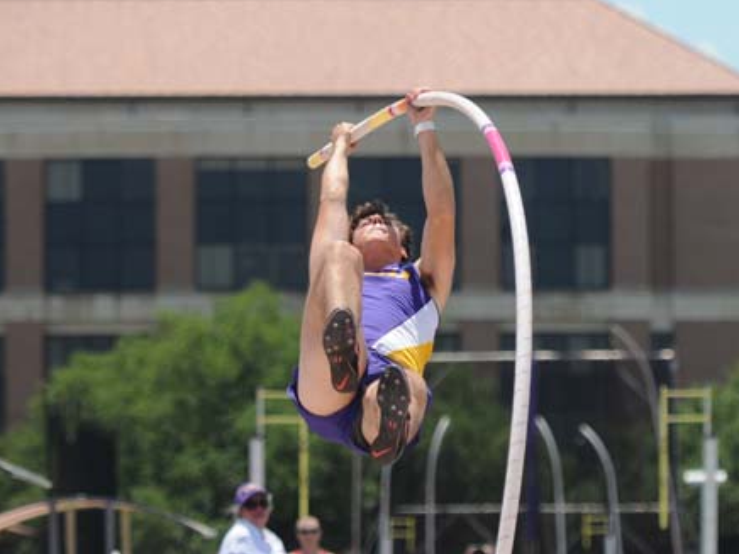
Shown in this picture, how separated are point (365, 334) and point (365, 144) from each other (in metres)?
68.5

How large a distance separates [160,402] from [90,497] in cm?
3399

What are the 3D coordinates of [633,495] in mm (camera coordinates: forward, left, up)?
(56782, -6222, -5162)

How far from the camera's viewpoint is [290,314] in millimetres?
75584

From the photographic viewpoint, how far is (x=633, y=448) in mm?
57690

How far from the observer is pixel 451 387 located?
2610 inches

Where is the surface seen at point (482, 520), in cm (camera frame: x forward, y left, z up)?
(5934, -278, -602)

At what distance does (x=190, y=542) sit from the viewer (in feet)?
192

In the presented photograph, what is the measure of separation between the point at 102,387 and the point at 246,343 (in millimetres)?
4893

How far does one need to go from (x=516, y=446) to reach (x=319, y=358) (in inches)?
39.4

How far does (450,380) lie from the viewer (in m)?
66.2

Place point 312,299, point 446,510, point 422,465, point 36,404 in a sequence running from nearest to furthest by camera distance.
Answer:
point 312,299
point 446,510
point 422,465
point 36,404

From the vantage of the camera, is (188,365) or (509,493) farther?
(188,365)

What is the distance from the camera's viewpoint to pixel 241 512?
14.8 m

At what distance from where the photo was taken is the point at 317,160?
12.4 m

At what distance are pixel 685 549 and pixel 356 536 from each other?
11307 mm

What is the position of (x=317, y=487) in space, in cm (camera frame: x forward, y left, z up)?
(5931, 127, -518)

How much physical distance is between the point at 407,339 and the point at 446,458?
50297mm

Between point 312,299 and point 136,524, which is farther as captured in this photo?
point 136,524

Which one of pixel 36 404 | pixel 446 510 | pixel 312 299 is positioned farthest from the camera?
pixel 36 404

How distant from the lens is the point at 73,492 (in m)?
30.5

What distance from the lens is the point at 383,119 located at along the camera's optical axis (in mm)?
12416

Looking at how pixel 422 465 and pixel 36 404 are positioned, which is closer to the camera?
pixel 422 465
